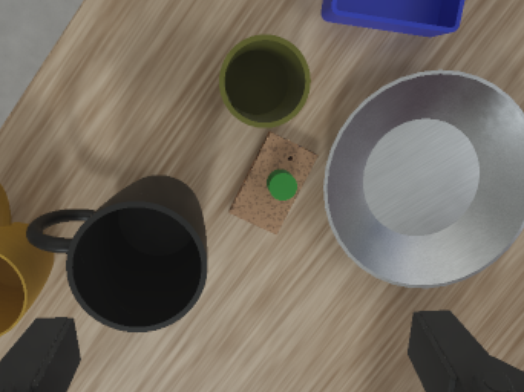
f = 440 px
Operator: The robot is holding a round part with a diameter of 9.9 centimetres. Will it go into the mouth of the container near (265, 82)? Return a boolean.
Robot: False
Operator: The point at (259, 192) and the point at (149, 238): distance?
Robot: 10.1 centimetres
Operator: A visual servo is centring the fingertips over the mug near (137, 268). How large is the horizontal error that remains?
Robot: 7.2 centimetres
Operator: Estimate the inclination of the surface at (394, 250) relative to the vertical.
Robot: 61°
